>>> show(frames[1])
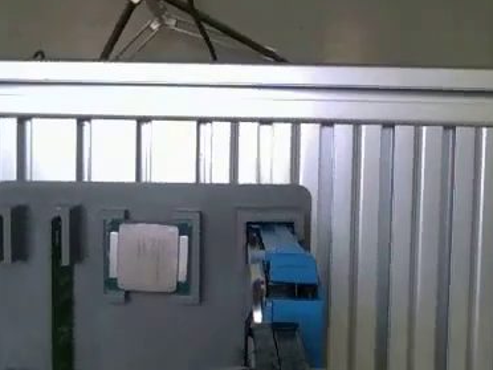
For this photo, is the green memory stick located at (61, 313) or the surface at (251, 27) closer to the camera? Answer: the green memory stick located at (61, 313)
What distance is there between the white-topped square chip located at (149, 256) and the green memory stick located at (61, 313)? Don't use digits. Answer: seven centimetres
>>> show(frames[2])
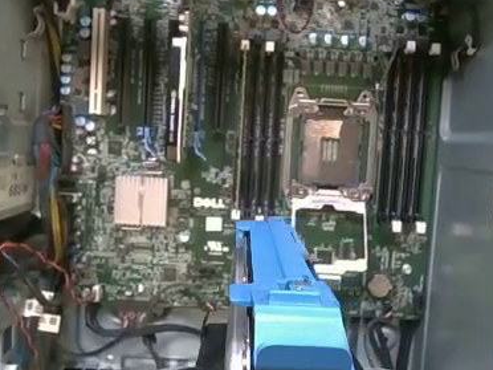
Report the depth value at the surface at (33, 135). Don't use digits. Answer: thirty-eight centimetres
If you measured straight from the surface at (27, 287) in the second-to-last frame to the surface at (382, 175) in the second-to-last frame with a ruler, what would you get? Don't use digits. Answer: twenty-four centimetres
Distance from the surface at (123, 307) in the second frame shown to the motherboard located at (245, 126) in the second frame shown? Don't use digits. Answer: nineteen centimetres
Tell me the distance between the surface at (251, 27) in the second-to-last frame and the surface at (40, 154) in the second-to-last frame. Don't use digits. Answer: ninety centimetres
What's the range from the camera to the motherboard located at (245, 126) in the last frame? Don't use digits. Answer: forty-five centimetres
